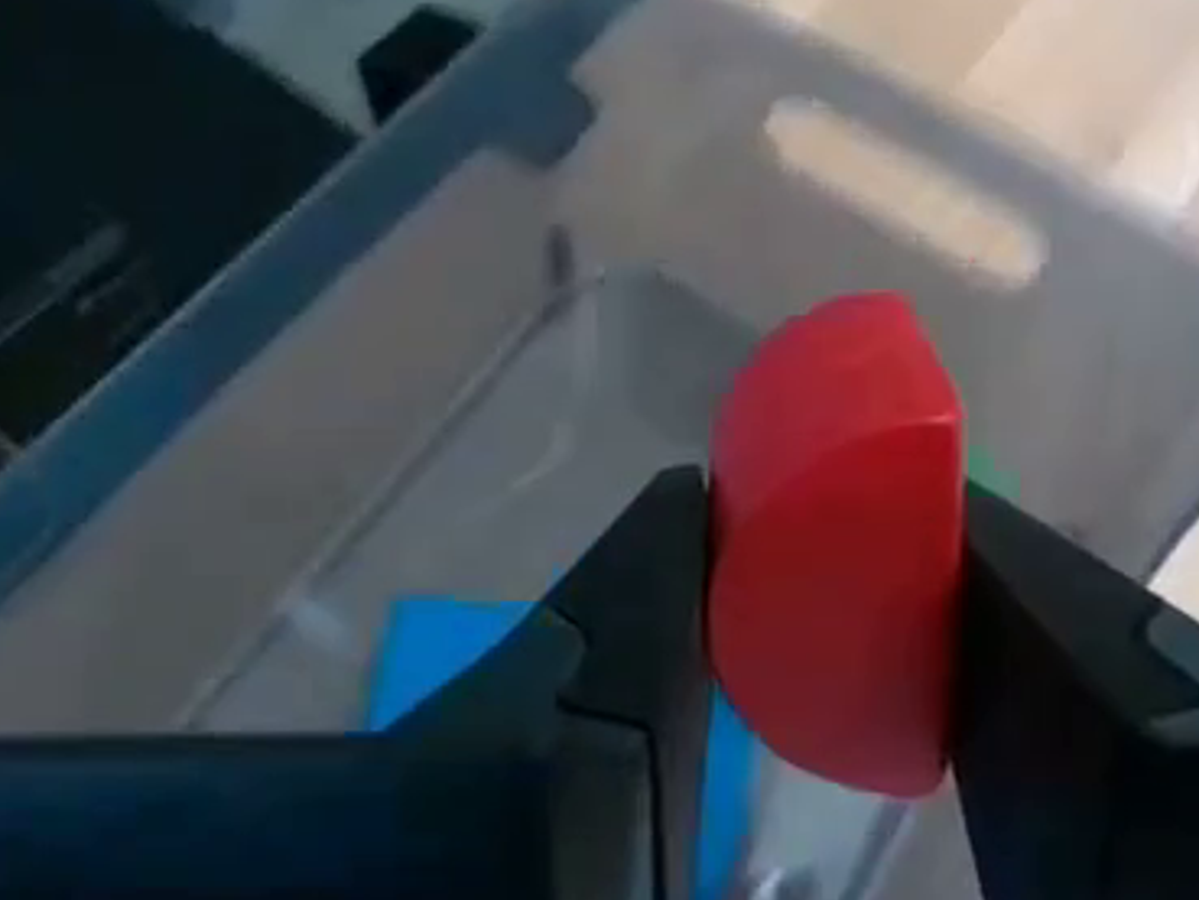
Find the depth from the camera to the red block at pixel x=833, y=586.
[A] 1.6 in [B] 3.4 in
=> [B] 3.4 in
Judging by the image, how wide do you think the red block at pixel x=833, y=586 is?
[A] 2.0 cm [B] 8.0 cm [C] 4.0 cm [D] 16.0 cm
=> [A] 2.0 cm
